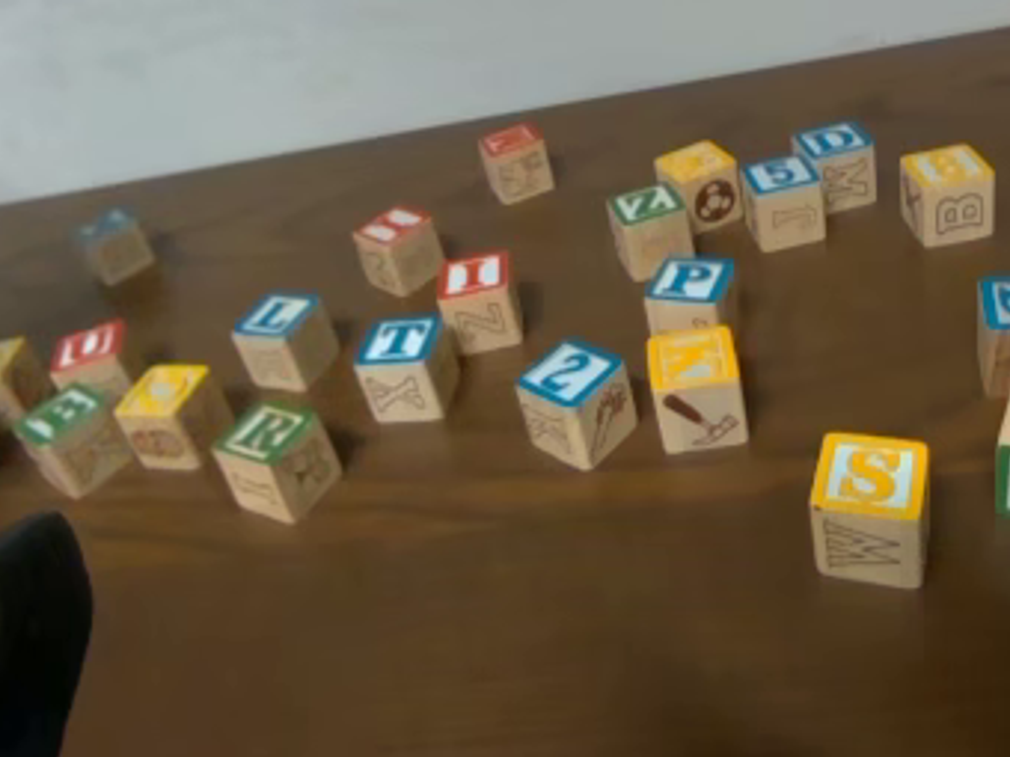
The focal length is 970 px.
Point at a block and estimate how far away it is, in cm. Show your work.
Location: (874, 470)
Endpoints: (870, 437), (870, 583)
Size in the image = 583 − 437 = 146 px
Real size ≈ 4.1 cm
Depth = focal length × real size / size in the image = 970 × 4.1 / 146 = 27.2 cm
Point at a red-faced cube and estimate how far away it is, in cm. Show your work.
Location: (479, 304)
Endpoints: (469, 258), (487, 348)
Size in the image = √((487 − 469)² + (348 − 258)²) = 92 px
Real size ≈ 3.9 cm
Depth = focal length × real size / size in the image = 970 × 3.9 / 92 = 41.1 cm
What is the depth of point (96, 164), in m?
0.670
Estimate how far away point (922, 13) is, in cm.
58.7
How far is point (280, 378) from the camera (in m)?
0.418
